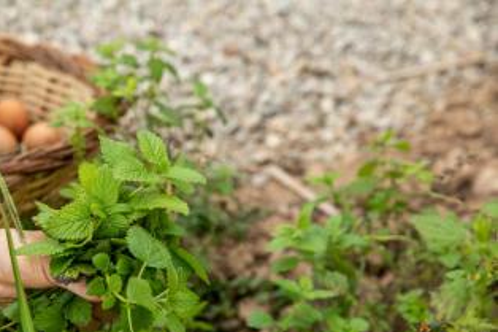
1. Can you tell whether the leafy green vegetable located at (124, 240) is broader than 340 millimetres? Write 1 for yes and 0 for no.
0
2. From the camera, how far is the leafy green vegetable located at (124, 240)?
1194 millimetres
